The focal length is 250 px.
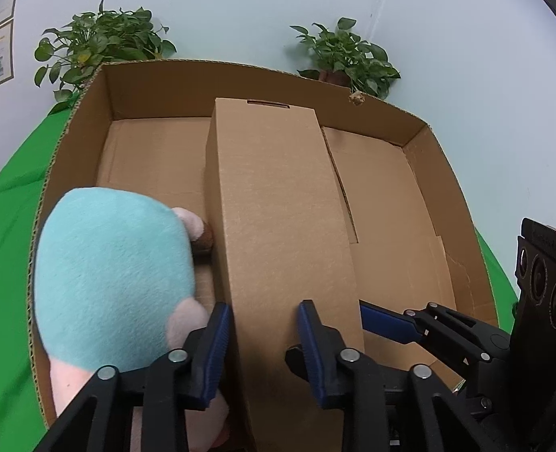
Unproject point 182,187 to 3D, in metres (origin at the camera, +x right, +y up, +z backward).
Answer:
(-0.090, 0.038, -0.220)

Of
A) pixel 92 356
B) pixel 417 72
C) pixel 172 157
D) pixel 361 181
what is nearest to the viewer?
pixel 92 356

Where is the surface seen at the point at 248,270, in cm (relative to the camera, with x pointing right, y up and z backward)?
(-1.5, -2.3, -12.6)

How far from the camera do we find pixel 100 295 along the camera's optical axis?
3.16 inches

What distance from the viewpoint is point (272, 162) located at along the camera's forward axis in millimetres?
150

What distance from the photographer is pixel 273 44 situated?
82.6 centimetres

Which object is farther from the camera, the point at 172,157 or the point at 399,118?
the point at 399,118

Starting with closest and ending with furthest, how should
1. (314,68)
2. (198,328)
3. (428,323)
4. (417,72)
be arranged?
(198,328) < (428,323) < (417,72) < (314,68)

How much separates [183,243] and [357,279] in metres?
0.19

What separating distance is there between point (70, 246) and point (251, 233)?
9.4 cm

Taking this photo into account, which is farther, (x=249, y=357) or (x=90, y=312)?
(x=249, y=357)

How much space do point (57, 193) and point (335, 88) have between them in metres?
0.30

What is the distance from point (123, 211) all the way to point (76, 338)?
0.213 ft

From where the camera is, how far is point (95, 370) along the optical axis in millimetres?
69

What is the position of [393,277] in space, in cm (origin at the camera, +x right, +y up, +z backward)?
(13.6, -5.8, -26.1)

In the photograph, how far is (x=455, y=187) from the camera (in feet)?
0.94

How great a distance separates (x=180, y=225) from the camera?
12.8 cm

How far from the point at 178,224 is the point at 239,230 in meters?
0.03

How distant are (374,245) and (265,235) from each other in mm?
181

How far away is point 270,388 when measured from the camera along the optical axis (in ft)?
0.36

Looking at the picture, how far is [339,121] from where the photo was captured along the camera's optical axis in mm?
311

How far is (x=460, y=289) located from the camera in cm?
27.6

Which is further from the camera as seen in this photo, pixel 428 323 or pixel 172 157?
pixel 172 157
